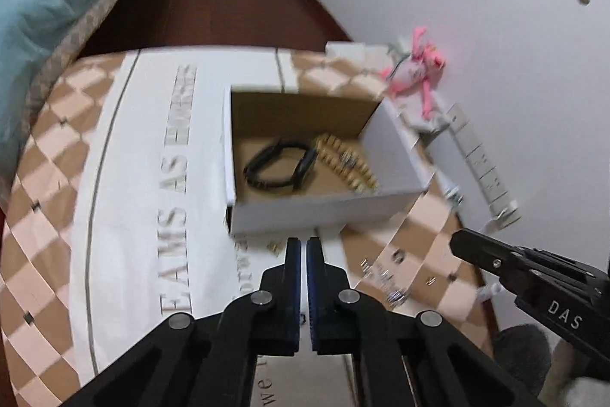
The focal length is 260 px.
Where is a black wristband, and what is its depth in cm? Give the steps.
Position in the image: (271, 152)
Opposite edges: (246, 164), (313, 164)
Span in pixels = 313 - 246 = 67 px
Actual span ~ 6.5 cm
Depth = focal length * actual span / span in pixels = 260 * 6.5 / 67 = 25.2 cm
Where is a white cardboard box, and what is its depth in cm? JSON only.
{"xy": [396, 164], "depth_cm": 27.2}
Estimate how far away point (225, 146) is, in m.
0.20
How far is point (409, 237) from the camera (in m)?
0.28
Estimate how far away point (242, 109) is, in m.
0.26
